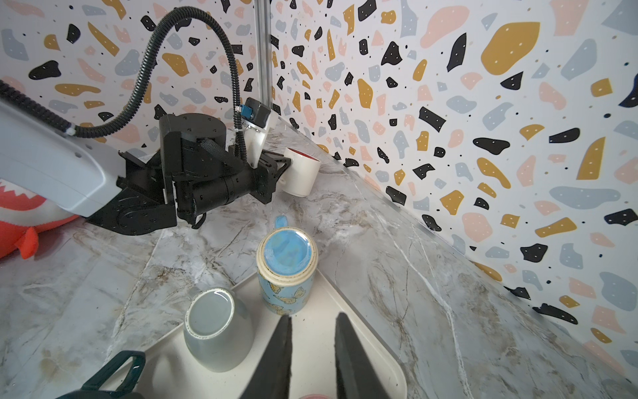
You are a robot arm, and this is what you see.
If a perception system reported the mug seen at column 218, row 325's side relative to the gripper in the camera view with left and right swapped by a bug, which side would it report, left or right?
Right
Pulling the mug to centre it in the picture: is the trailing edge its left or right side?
Left
